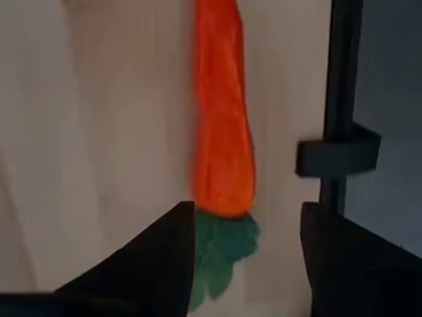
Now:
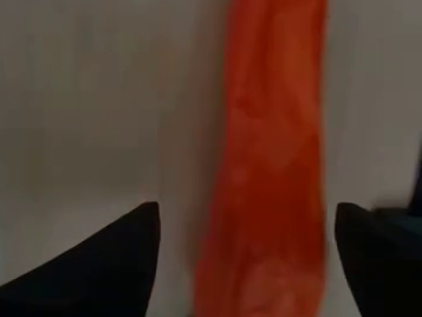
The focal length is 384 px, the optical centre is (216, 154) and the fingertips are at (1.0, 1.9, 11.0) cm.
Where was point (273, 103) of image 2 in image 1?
[218, 88]
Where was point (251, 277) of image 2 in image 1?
[214, 176]
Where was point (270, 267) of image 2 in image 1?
[223, 169]
